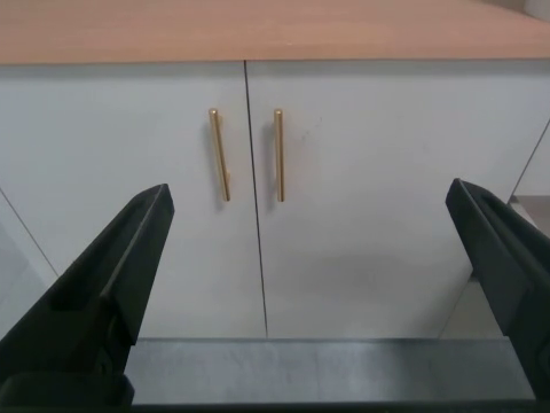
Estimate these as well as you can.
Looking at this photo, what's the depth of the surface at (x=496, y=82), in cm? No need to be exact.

Roughly 40 cm from the viewpoint.

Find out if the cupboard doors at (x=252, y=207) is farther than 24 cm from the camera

Yes.

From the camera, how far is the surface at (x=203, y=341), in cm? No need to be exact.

Close to 89 cm.

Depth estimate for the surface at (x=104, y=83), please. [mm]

I'd say 428 mm.

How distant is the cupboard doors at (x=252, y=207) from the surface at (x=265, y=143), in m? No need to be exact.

I get 0.11 m.

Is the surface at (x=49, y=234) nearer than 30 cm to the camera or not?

No.

